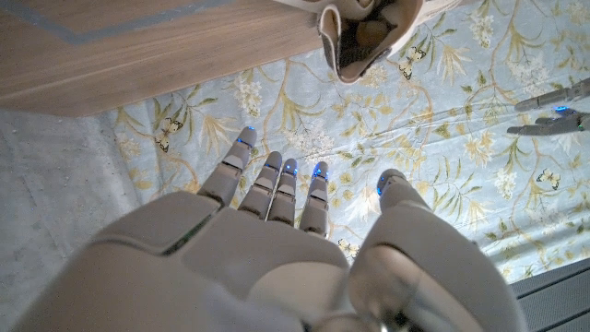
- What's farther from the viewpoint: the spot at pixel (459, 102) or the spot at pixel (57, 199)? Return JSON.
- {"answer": "spot at pixel (459, 102)"}
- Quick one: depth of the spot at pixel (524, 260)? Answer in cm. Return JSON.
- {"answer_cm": 67.5}
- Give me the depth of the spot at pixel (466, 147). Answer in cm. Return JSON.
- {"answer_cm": 61.3}
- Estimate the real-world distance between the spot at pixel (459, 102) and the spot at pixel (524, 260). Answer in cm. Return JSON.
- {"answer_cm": 53.8}
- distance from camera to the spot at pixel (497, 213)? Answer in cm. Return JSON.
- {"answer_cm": 64.9}
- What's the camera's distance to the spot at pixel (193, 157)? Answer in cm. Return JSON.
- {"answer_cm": 54.0}
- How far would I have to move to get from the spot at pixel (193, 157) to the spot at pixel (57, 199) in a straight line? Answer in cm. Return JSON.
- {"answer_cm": 25.0}
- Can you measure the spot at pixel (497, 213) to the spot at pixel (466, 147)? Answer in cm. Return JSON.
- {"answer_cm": 23.2}
